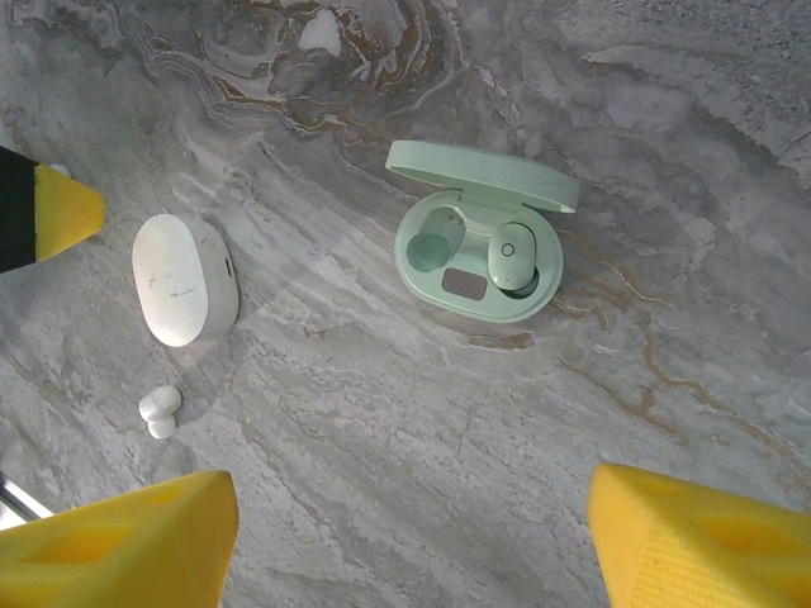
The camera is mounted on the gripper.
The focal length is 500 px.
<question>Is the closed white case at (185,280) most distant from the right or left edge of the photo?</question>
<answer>right</answer>
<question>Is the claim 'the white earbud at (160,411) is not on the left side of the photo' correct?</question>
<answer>no</answer>
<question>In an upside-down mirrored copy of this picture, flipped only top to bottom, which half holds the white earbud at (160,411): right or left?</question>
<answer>left</answer>
